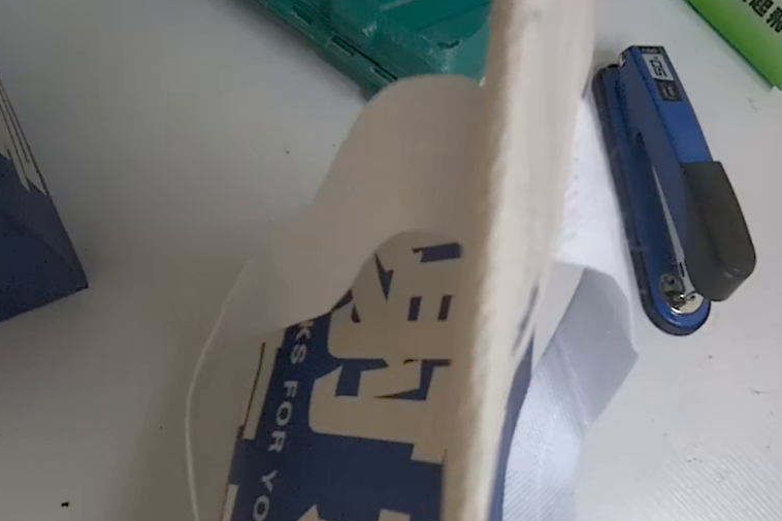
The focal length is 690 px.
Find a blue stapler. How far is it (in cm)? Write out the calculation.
Location: (681, 205)
Edges: (621, 200), (724, 172)
Apparent size = √((724 - 621)² + (200 - 172)²) = 107 px
Physical size ≈ 5.8 cm
Depth = focal length · physical size / apparent size = 690 · 5.8 / 107 = 37.4 cm
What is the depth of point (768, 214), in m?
0.432
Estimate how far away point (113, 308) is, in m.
0.312
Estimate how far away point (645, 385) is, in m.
0.376
